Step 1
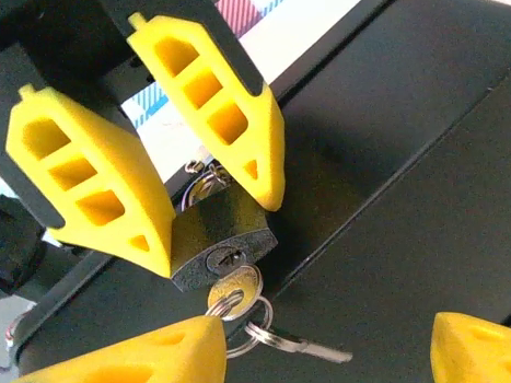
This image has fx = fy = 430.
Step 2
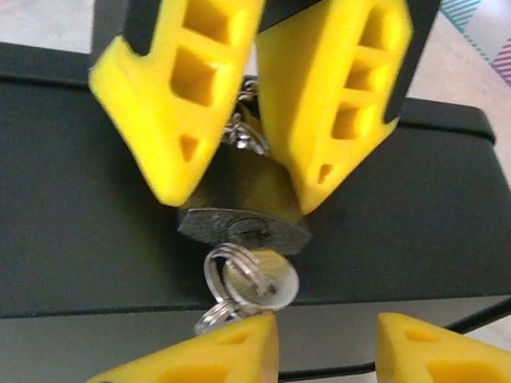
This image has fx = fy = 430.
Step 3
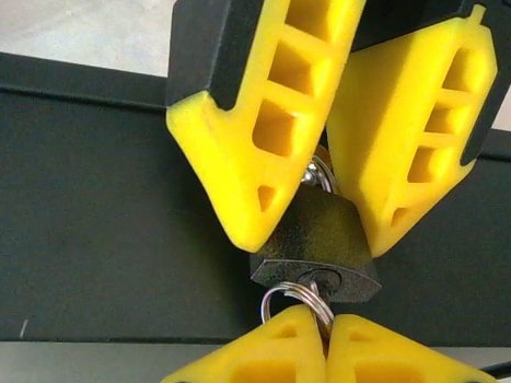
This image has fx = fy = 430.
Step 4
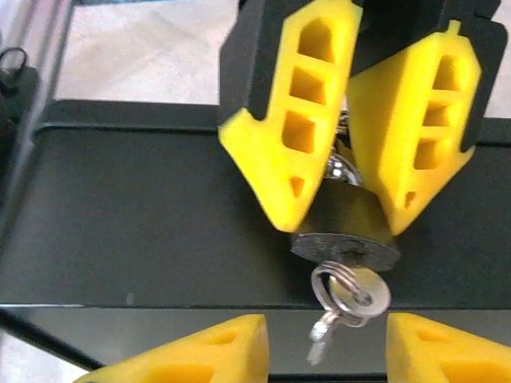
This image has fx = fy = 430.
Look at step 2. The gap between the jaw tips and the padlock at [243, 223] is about 3.1 centimeters.
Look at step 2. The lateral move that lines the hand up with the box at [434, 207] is 4.1 centimeters right.
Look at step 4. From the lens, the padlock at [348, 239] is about 11.9 centimeters away.
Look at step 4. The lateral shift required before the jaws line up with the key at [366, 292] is 1.1 centimeters right.
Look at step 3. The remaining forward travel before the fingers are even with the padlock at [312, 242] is 1.3 centimeters.
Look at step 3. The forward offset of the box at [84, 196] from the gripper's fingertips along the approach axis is 3.3 centimeters.
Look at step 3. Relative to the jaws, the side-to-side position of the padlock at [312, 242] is 0.3 centimeters left.
